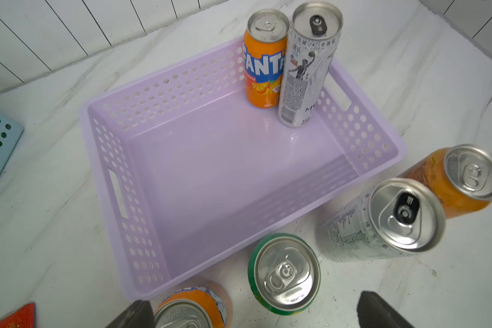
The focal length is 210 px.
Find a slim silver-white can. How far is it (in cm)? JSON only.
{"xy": [305, 74], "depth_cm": 24.7}
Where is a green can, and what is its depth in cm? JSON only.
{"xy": [284, 276], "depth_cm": 17.2}
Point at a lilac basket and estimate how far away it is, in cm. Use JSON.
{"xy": [114, 153], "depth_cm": 28.9}
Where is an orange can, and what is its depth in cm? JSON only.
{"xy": [263, 65], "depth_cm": 27.6}
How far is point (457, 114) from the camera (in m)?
0.333
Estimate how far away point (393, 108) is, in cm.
34.0
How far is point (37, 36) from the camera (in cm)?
38.5
